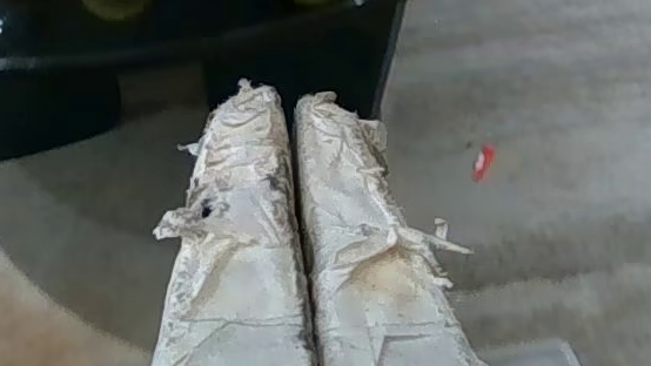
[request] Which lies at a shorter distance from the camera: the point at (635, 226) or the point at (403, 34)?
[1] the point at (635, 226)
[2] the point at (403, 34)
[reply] 1
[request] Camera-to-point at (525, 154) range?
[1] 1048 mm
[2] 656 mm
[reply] 1
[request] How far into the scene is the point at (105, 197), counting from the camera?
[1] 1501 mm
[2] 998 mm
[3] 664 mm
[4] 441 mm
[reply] 2
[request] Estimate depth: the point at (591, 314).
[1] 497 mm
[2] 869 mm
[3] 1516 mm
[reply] 2
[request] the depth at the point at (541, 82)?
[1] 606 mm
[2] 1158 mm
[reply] 2
